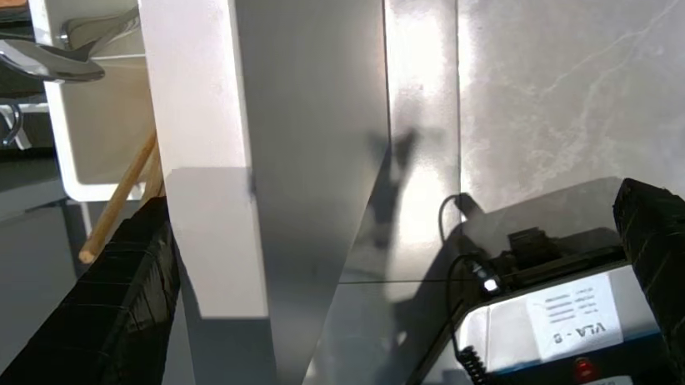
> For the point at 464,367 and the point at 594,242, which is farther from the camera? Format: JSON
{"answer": "point at 594,242"}
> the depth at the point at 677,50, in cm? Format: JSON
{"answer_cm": 76.7}
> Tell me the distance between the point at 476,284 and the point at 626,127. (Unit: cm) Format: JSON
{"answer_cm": 34.1}
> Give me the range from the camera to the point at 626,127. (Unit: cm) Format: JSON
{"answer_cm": 79.6}
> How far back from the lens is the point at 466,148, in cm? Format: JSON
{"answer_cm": 82.9}
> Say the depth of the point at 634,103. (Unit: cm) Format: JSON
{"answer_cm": 78.7}
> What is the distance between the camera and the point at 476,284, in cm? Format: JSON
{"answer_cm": 69.8}
